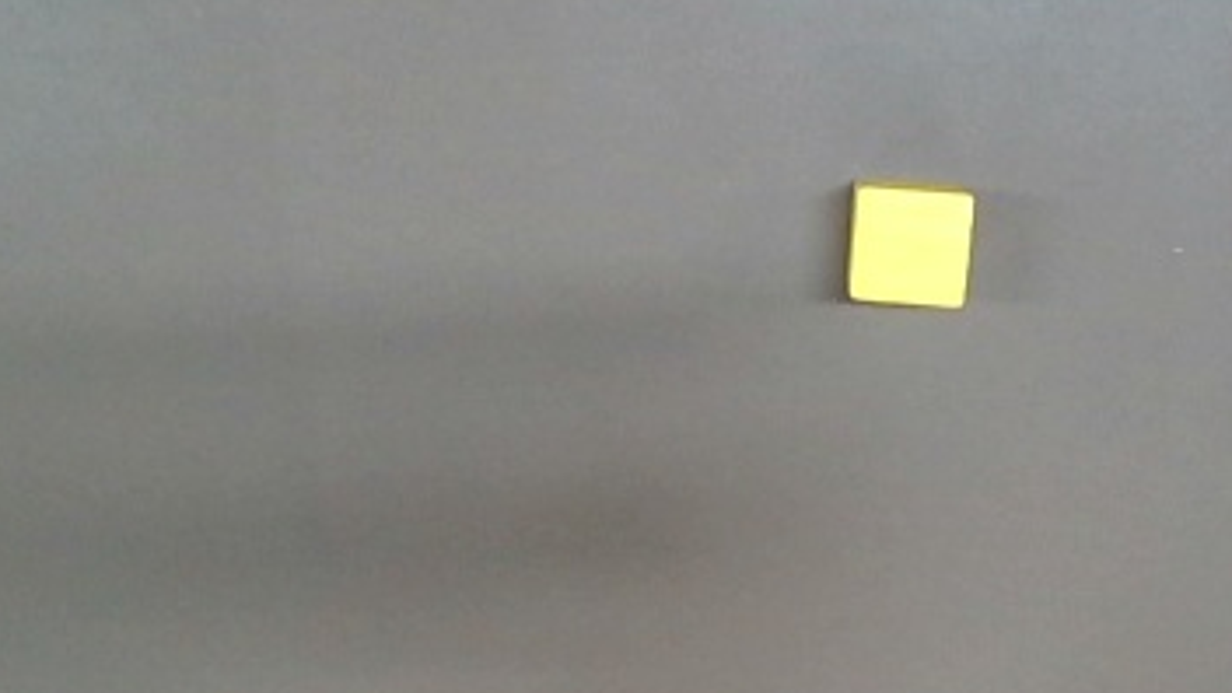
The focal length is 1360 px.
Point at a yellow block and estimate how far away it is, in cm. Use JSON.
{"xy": [908, 229], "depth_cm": 58.0}
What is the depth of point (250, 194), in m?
0.62
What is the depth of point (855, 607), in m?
0.66
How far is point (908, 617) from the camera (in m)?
0.66
